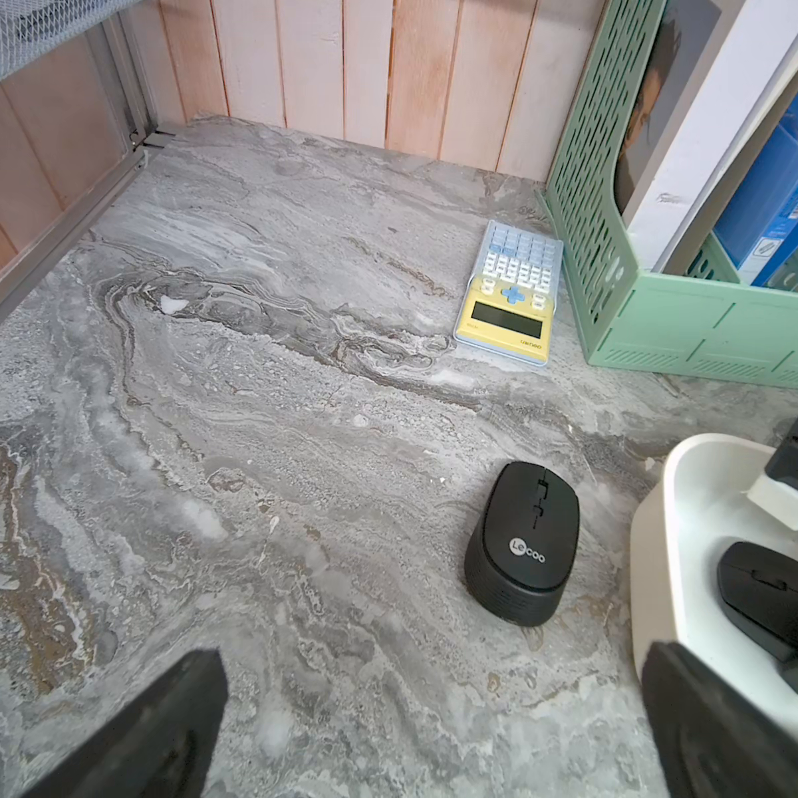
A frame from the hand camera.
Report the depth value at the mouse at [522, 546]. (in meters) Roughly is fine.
roughly 0.24 meters

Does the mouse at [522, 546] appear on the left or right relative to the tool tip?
right

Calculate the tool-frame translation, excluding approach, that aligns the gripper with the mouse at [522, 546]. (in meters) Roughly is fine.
right: 0.05 meters / down: 0.08 meters

